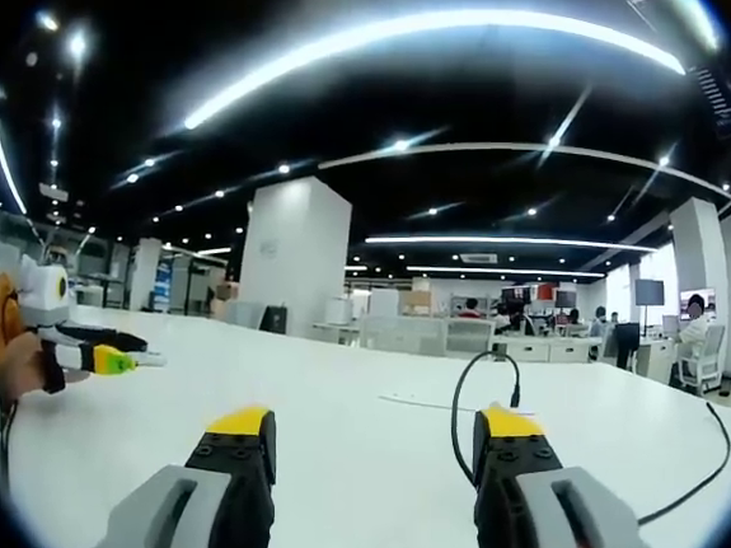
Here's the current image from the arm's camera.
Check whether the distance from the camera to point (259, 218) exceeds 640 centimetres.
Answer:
nope
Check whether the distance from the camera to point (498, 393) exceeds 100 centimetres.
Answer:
nope
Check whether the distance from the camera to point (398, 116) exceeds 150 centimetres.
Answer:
yep
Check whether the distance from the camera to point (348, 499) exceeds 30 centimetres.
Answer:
nope
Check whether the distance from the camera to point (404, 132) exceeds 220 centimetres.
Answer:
yep
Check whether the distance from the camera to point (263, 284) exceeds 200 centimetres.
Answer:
yep
